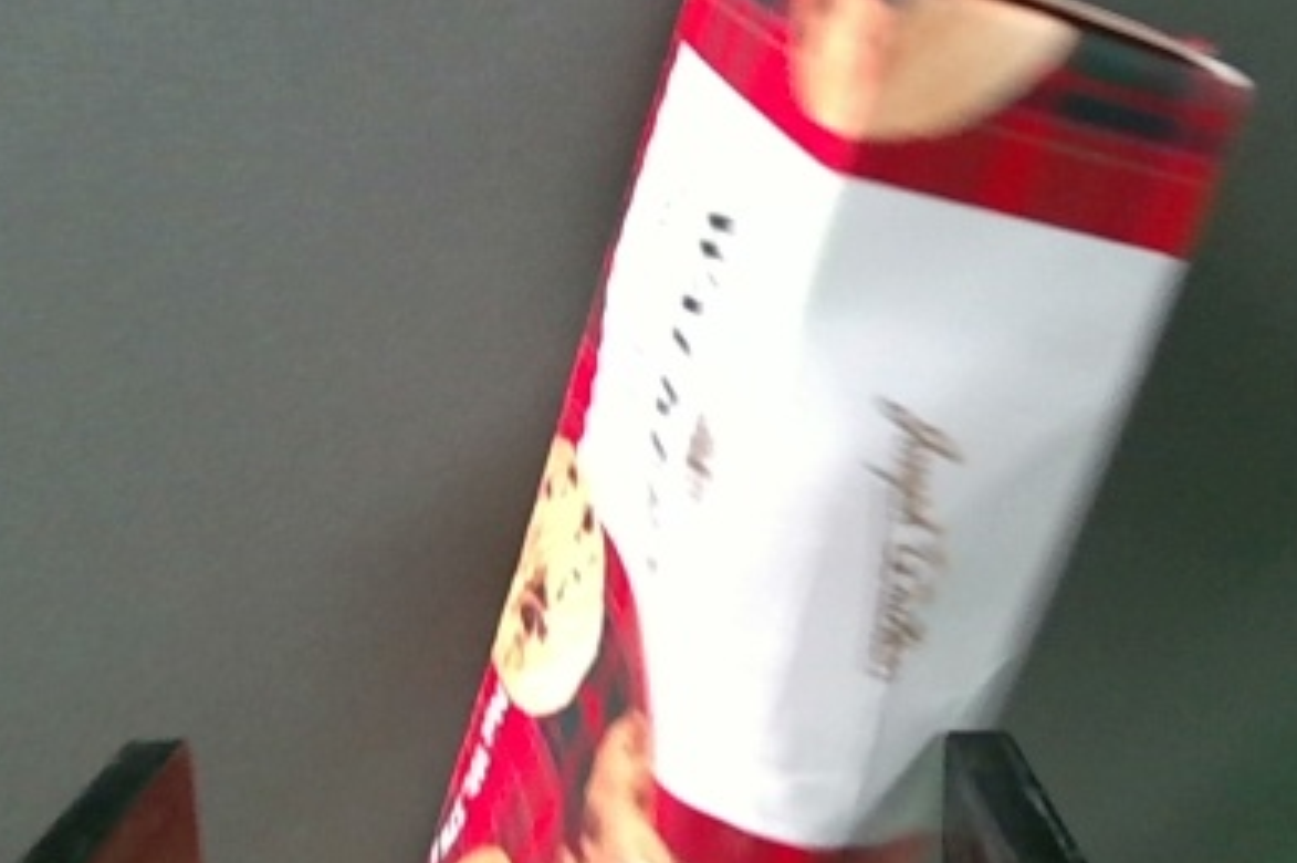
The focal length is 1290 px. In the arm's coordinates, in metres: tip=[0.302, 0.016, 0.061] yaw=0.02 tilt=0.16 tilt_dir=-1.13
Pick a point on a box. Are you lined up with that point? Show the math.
Box: at (920, 197)
Spot straight below the gripper: (557, 567)
Error right in the image ≈ 0.036 m
Error up in the image ≈ 0.073 m
Image right, in the arm's axes = (cos(yaw), sin(yaw)) = (cos(0.02), sin(0.02)) = (1.000, 0.020)
Image up, in the arm's axes = (-sin(yaw), cos(yaw)) = (-0.020, 1.000)
Move = error right · image right + error up · image up = 0.036 · (1.000, 0.020) + 0.073 · (-0.020, 1.000) = (0.035, 0.074) m
New position = tip + move = (0.302, 0.016) + (0.035, 0.074) = (0.337, 0.090) m
Length of the move = √(0.035² + 0.074²) = 0.082 m
Lined up (within 0.02 m)? 0.082 ≥ 0.02, so no
